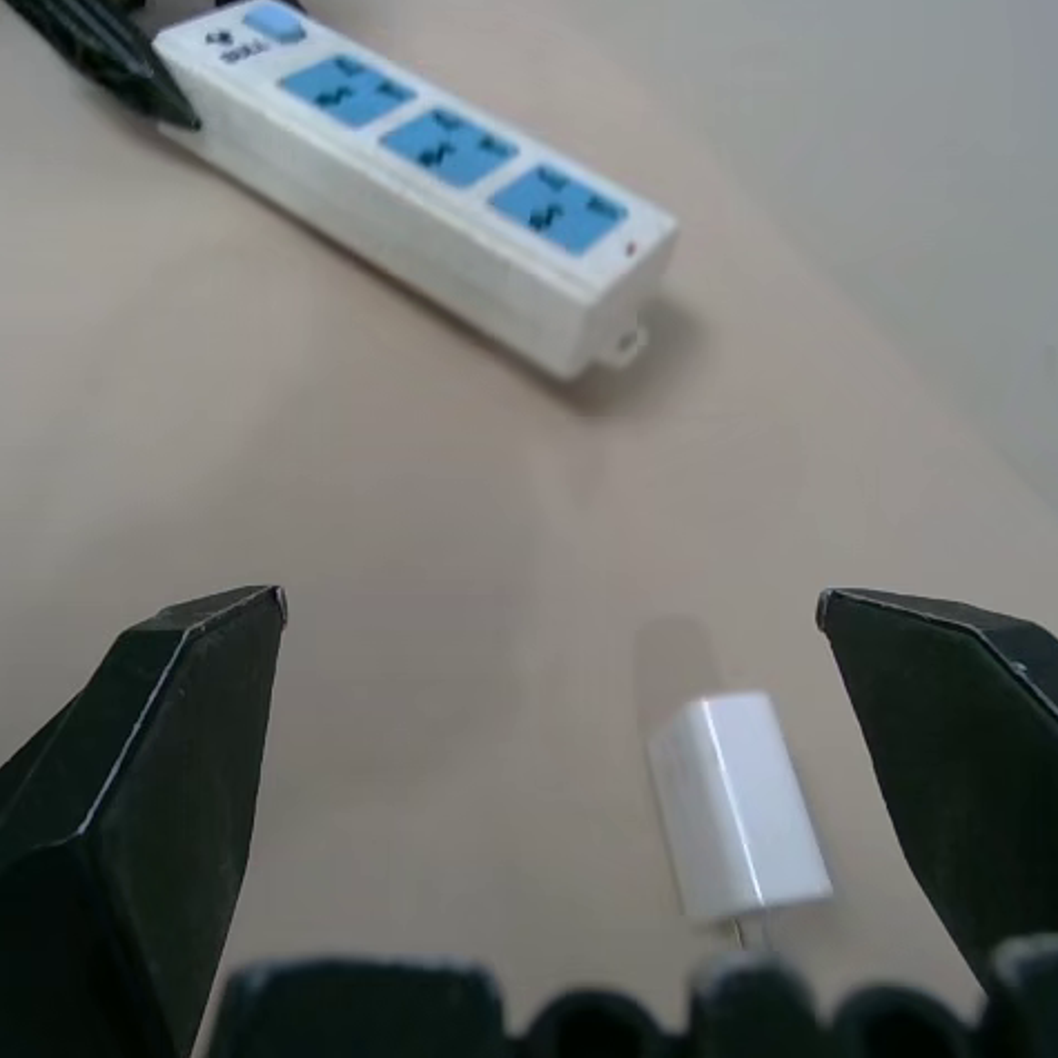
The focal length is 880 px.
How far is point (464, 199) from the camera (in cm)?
26.5
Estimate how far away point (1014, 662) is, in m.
0.07
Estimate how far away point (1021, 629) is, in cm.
7.4
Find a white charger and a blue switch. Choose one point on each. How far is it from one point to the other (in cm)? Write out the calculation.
White charger: pixel (740, 829), depth ≈ 19.4 cm
Blue switch: pixel (283, 27), depth ≈ 30.0 cm
Offset in the image plane ≈ 26.9 cm
Depth offset = 30.0 − 19.4 = 10.6 cm
Straight-line distance = √(offset in the image plane² + depth offset²) = √(26.9² + 10.6²) = 28.9 cm
